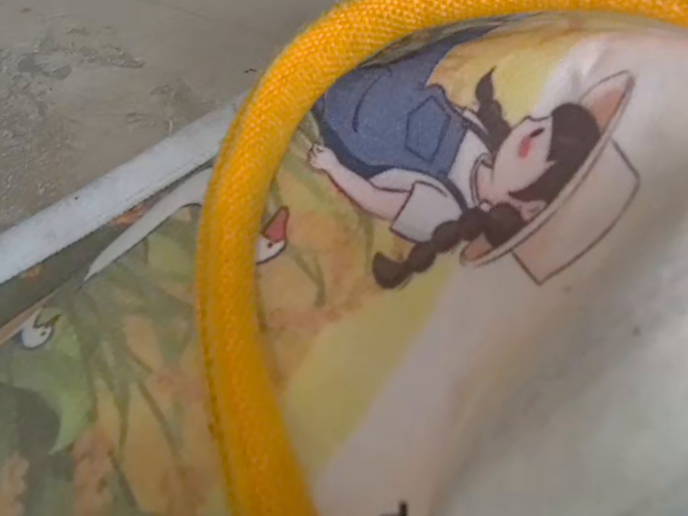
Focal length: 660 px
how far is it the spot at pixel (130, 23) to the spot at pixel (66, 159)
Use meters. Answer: Somewhere around 0.092 m.
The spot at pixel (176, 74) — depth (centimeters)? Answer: It's 38.0 cm away.
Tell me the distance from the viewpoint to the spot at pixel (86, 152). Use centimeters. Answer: Roughly 35.3 cm from the viewpoint.
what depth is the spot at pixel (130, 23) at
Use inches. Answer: About 15.4 in.
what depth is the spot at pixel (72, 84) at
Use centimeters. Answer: Close to 36.9 cm.
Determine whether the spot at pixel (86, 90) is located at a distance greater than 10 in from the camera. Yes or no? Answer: yes
